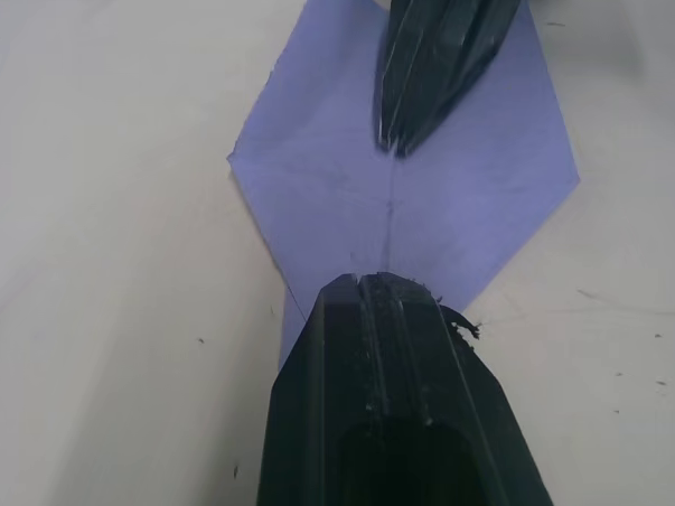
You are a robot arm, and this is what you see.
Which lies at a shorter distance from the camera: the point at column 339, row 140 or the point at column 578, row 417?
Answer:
Going with the point at column 578, row 417.
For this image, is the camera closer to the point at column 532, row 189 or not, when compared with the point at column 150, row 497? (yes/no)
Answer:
No.
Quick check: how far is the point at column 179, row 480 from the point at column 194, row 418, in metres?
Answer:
It comes to 0.012 m.
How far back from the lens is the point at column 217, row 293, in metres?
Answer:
The camera is 0.108 m from the point at column 217, row 293.
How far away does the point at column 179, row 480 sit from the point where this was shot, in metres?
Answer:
0.091 m or so.
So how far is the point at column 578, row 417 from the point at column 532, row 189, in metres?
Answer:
Approximately 0.055 m.
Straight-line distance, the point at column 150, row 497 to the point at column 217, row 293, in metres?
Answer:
Just about 0.045 m.
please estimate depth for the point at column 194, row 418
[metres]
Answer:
It's 0.097 m away.
